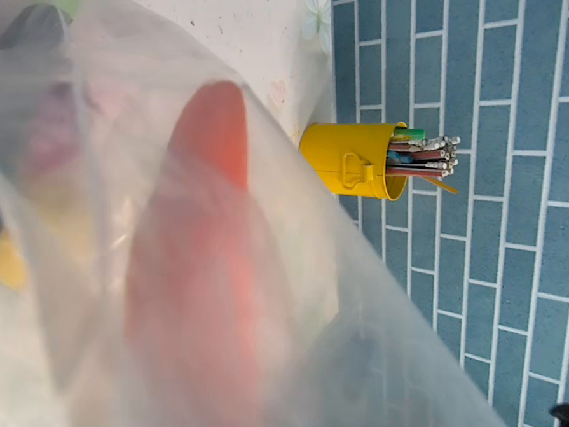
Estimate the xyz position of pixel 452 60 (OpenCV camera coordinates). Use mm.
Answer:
(222, -197, 660)

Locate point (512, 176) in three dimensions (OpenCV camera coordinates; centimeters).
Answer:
(29.7, -4.7, 67.3)

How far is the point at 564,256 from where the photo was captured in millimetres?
674

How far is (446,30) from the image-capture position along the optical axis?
2.139 feet

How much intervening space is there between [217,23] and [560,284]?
569mm

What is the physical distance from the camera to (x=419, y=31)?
66.7 centimetres

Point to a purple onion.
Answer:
(46, 132)

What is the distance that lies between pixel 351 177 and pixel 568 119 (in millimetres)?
276

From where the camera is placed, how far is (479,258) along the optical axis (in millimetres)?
728

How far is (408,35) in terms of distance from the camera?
67.6cm

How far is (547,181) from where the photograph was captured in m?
0.654

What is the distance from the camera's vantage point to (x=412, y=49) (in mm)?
678

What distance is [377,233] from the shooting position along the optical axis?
80.1 cm
